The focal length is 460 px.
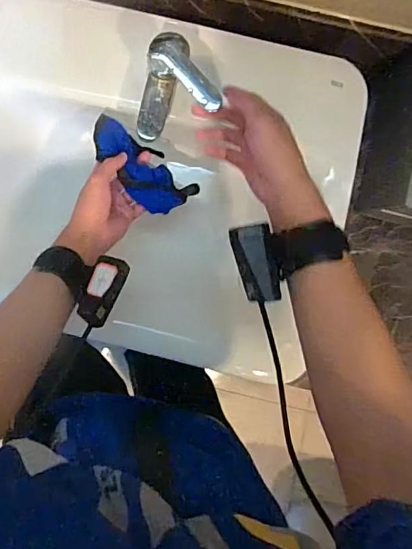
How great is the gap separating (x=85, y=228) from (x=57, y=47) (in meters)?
0.28

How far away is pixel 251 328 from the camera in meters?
0.78

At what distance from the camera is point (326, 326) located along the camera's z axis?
414 millimetres

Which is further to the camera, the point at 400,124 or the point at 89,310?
the point at 400,124

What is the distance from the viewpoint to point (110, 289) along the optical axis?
465mm

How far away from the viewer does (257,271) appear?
42.3 centimetres

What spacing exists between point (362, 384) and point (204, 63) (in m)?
0.42

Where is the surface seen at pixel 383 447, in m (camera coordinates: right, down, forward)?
(0.126, 0.123, 0.391)

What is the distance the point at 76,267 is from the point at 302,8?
46.5 centimetres

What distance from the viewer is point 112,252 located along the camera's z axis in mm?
689

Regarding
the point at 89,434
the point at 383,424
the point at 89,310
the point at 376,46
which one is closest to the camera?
the point at 383,424

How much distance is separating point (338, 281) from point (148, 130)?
10.74 inches

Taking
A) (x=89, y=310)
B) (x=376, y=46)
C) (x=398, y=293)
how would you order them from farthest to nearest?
(x=398, y=293) → (x=376, y=46) → (x=89, y=310)

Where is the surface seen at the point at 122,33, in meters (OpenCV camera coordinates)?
(-0.110, -0.320, 0.568)

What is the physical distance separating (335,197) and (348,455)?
13.66 inches

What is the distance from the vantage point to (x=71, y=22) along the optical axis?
56.0 cm

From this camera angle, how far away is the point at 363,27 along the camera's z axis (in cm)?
63.0

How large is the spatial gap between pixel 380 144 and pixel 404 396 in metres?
0.44

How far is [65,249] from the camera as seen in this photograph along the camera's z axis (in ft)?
1.55

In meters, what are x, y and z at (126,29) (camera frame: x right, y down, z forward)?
(-0.105, -0.326, 0.567)

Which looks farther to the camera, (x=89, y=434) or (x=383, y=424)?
(x=89, y=434)

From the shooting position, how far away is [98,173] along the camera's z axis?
517 millimetres

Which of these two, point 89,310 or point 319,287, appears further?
point 89,310
